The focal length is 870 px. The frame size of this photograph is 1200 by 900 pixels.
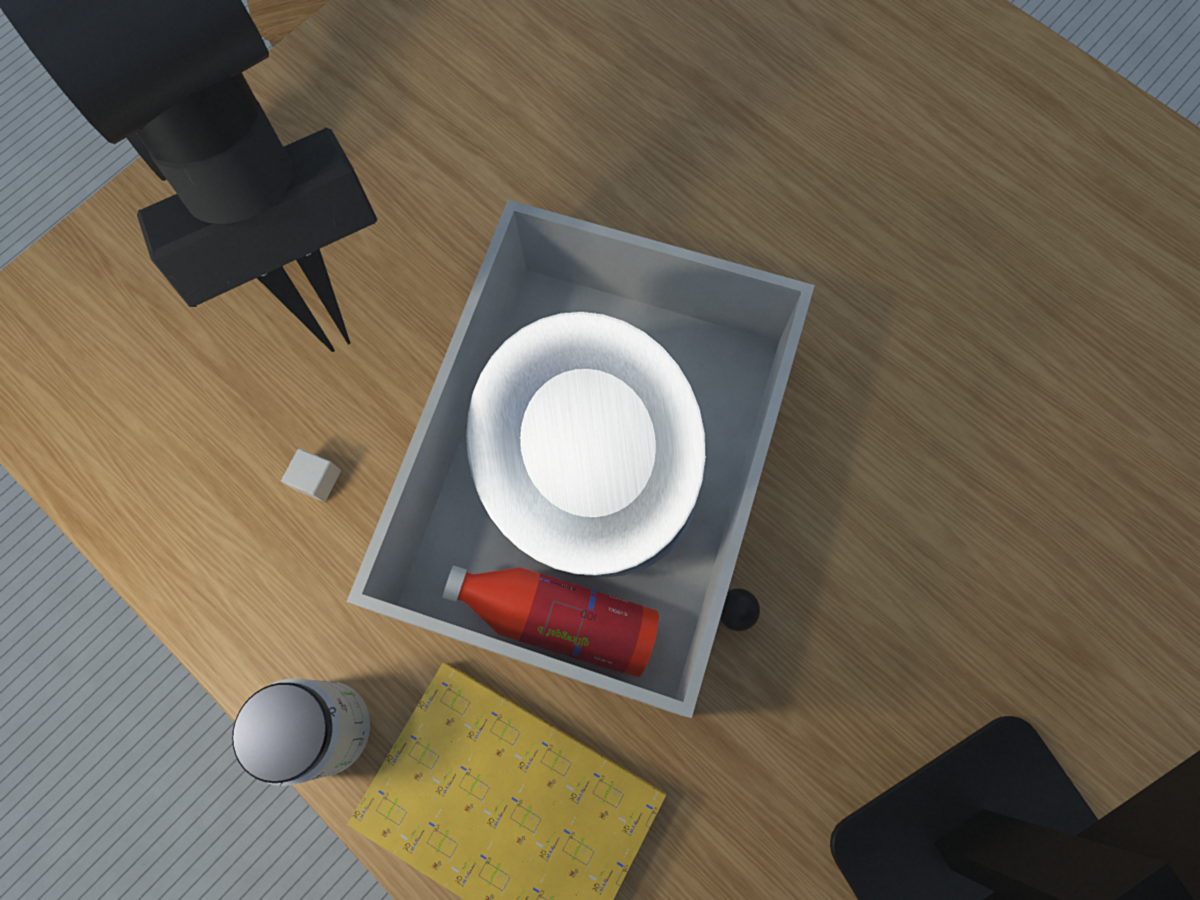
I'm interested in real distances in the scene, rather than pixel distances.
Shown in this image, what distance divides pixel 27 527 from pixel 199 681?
123.6 cm

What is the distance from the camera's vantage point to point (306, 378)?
91.3cm

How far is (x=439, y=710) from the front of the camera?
793 mm

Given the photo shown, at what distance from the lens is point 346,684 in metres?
0.825

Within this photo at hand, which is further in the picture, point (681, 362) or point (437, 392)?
point (681, 362)

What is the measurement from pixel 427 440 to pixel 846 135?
59.0cm

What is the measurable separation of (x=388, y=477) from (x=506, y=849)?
36.8cm

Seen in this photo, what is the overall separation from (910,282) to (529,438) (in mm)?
450

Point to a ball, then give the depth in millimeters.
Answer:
[740, 610], 798 millimeters

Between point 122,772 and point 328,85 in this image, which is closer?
point 328,85

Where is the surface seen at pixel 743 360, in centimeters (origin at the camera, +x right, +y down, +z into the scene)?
(14.9, -9.3, 90.6)

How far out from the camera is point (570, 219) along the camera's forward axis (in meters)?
0.824

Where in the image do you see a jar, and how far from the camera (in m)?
[300, 731], 0.700 m

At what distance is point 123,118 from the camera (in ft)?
1.566

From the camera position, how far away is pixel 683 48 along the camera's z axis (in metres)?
1.019

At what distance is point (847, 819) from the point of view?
77.6 cm

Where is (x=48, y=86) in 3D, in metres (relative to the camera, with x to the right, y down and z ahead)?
(-1.317, -0.868, 2.079)

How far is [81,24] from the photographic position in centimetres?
43.9

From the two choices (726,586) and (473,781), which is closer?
(726,586)
